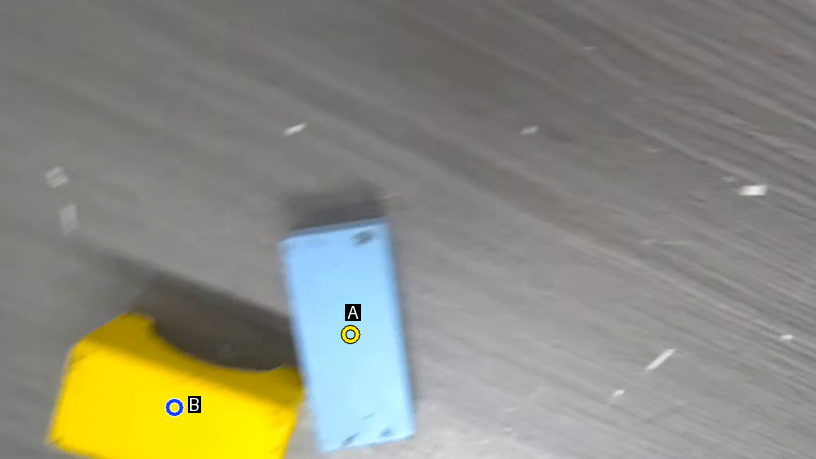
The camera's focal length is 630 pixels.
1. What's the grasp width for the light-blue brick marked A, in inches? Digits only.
1.2
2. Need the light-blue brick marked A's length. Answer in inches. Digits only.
2.4
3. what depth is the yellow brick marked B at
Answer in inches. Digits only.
6.5
